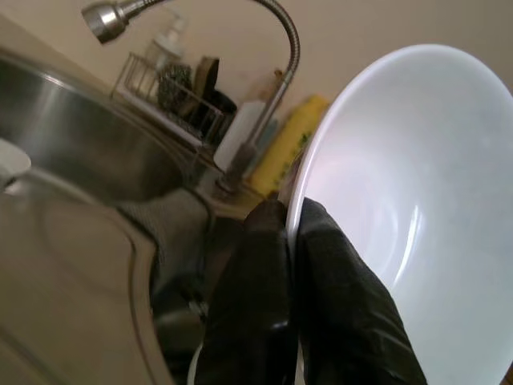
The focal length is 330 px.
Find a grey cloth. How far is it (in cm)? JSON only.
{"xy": [177, 220], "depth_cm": 32.0}
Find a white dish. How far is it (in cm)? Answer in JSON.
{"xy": [409, 158], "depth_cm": 14.6}
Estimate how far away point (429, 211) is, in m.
0.155
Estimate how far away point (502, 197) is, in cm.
13.9
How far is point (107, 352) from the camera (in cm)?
15.6
